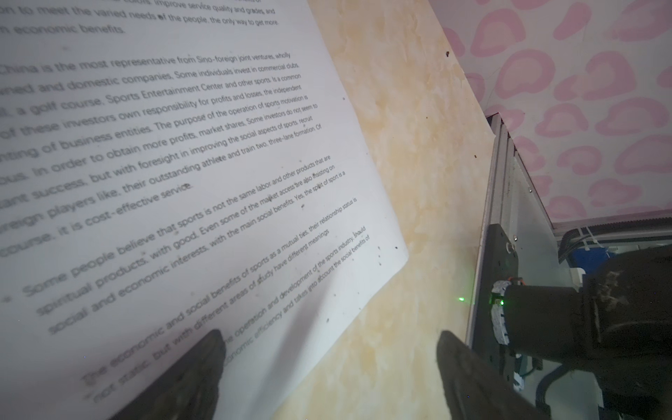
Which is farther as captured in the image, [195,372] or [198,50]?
[198,50]

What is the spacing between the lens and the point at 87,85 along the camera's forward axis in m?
0.08

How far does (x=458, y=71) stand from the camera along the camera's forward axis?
1.028 ft

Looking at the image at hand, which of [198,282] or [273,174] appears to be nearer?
[198,282]

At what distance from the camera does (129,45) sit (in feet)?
0.31

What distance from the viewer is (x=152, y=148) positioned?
93 mm

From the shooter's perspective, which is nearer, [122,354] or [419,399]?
[122,354]

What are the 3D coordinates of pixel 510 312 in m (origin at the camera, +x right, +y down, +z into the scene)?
(0.174, 0.091, 0.222)

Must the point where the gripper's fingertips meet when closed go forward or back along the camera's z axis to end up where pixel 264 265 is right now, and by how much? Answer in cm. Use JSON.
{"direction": "forward", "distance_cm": 1.9}

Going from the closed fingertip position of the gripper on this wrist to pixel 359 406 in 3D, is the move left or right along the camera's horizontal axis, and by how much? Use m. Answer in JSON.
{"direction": "right", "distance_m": 0.020}

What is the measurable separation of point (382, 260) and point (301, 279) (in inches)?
2.60

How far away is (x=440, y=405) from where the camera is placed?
180 mm

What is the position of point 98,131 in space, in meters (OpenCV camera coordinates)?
(-0.082, -0.026, 0.084)

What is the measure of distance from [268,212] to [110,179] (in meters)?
0.06

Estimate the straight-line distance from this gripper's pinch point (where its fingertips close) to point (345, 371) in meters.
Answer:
0.05

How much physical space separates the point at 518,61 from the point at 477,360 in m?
0.46

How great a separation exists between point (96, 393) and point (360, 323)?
11.8cm

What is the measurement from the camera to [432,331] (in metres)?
0.19

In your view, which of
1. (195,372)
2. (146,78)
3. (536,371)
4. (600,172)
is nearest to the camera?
(195,372)

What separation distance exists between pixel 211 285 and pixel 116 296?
0.03m

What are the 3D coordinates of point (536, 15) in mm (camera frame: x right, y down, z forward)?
(287, -248, 320)

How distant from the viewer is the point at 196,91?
10.7 cm

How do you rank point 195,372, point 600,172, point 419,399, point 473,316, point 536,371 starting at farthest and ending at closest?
point 600,172 → point 536,371 → point 473,316 → point 419,399 → point 195,372

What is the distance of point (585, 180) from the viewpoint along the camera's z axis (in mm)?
421

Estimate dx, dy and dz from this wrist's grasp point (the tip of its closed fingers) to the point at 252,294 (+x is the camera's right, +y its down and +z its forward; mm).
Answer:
(-34, -14, 14)

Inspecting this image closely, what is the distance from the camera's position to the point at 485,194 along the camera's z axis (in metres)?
0.30

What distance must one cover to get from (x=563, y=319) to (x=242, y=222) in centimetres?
26.6
